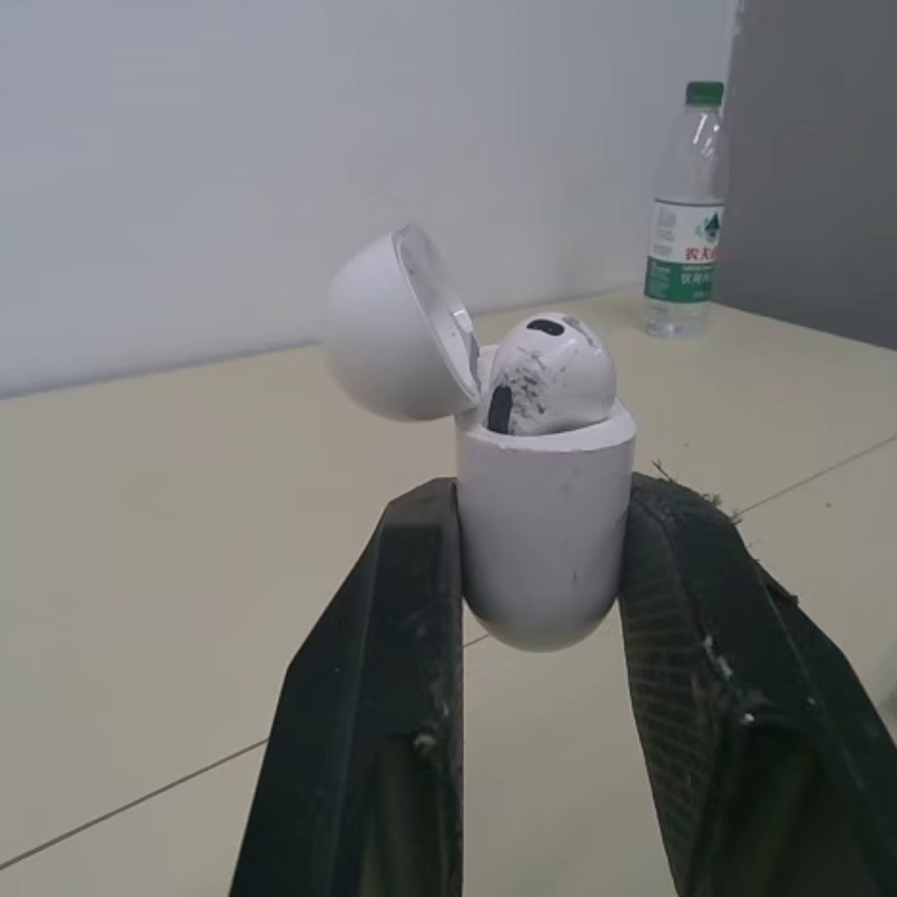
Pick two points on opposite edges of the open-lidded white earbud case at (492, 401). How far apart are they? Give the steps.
Actual size ≈ 4.8 cm
Edges: (393, 232), (612, 604)
Size in the image = sqrt((612 - 393)^2 + (604 - 232)^2) = 432 px
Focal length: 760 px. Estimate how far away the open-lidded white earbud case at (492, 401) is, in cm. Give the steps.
Depth = focal length * actual size / size in the image = 760 * 4.8 / 432 = 8.4 cm
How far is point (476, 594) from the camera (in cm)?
8.6
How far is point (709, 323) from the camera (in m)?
0.732
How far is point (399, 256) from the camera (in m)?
0.075
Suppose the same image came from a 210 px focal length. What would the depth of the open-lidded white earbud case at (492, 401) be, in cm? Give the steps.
Depth = focal length * actual size / size in the image = 210 * 4.8 / 432 = 2.3 cm
